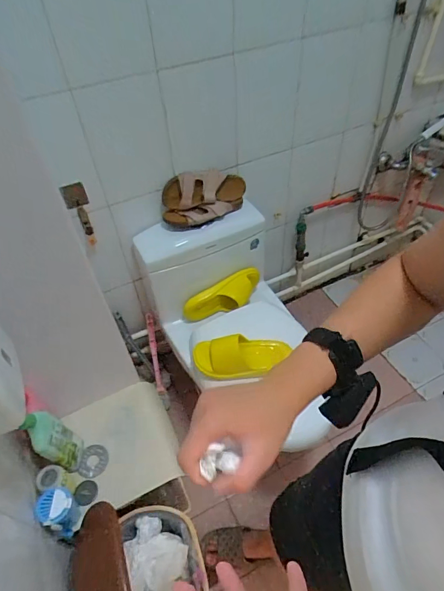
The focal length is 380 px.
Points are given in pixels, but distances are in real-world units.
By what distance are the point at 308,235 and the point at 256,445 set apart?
120.9 centimetres

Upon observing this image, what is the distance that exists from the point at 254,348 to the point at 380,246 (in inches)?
39.01

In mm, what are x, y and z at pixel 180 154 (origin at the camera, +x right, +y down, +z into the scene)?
(-111, -380, 1033)

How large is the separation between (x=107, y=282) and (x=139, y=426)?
0.434 metres

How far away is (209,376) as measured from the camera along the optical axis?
101.8 centimetres

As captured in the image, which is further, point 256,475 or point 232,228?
point 232,228

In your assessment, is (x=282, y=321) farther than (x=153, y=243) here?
Yes

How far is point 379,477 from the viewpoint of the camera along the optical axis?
1.180 feet

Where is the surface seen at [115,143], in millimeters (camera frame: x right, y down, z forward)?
(-251, -357, 899)

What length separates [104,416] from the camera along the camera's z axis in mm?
1032

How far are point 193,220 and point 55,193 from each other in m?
0.361

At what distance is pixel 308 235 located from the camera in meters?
1.454

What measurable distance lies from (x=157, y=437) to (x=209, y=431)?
0.756m

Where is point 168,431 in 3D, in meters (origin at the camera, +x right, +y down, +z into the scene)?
(-0.145, 0.370, 1.043)

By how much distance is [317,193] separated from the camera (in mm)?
1367

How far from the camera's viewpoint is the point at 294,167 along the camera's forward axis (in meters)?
1.247

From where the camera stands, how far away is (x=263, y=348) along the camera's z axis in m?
1.049

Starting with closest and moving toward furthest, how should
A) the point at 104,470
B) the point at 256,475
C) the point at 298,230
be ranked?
the point at 256,475
the point at 104,470
the point at 298,230

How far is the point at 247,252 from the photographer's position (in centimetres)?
119.5

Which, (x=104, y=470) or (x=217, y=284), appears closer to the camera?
(x=104, y=470)

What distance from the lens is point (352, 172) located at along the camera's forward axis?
55.27 inches

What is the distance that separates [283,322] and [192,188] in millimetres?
503

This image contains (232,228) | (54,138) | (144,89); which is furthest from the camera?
(232,228)
